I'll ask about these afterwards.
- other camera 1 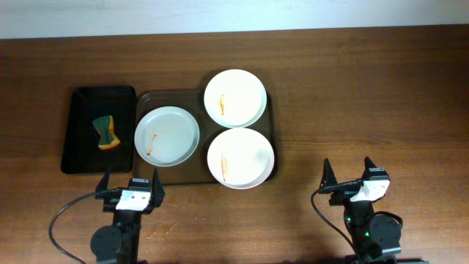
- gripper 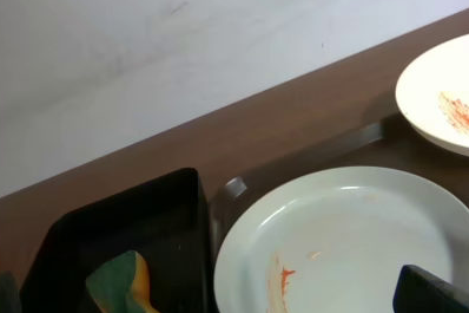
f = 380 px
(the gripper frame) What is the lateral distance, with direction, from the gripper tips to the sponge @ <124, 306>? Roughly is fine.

7 centimetres left, roughly.

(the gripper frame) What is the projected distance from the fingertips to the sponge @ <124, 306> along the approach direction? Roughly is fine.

Around 15 centimetres to go.

